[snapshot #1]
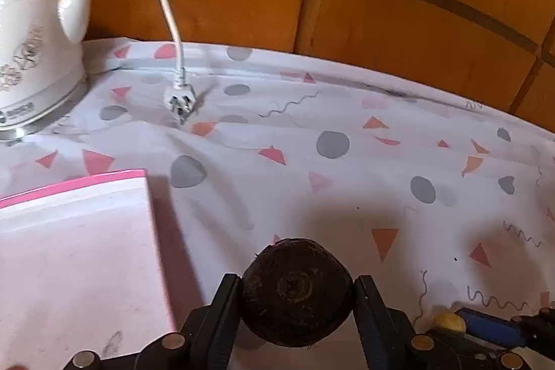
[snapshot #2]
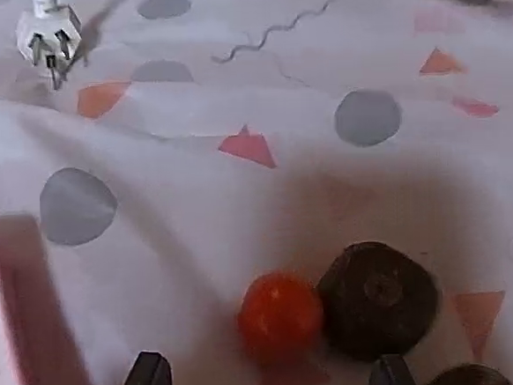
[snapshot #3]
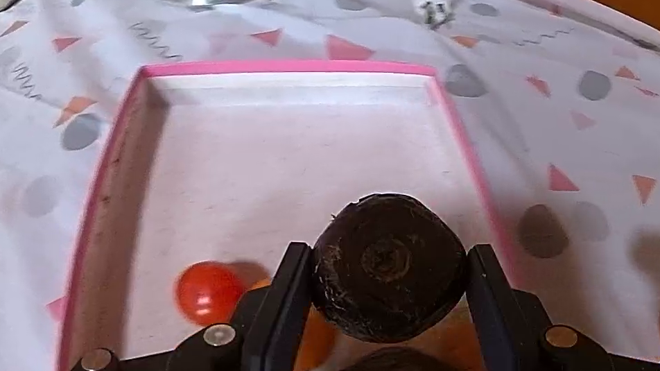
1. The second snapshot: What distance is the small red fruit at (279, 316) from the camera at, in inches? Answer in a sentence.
The small red fruit at (279, 316) sits 6.4 inches from the camera.
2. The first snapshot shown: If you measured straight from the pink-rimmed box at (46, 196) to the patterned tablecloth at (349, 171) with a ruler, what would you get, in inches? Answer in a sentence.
The real-world distance between the pink-rimmed box at (46, 196) and the patterned tablecloth at (349, 171) is approximately 10.0 inches.
